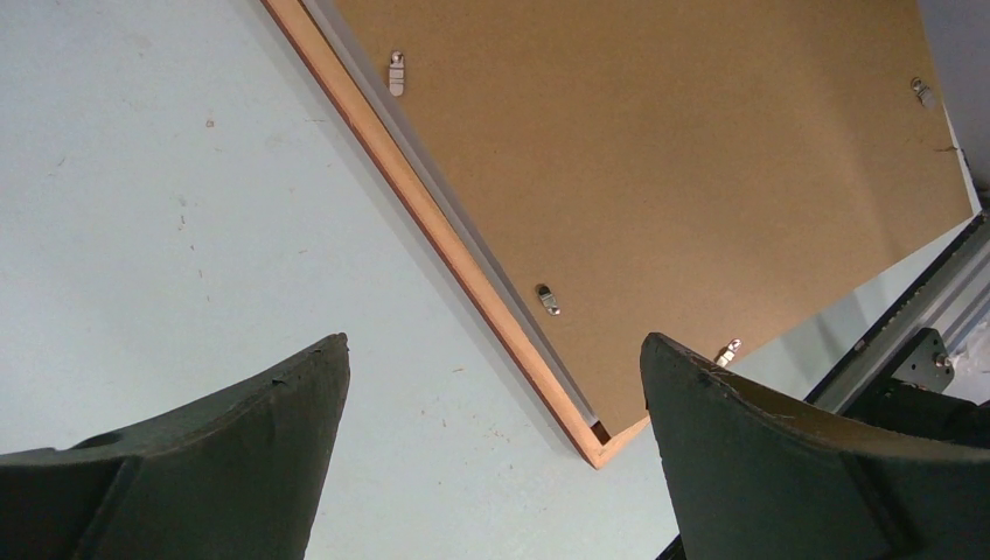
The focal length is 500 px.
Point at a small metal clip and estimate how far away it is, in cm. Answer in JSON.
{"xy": [397, 64], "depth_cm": 29.2}
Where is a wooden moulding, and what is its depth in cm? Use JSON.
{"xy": [595, 446], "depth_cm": 36.8}
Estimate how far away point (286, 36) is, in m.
0.292
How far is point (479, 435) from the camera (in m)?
0.355
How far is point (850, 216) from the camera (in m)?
0.348
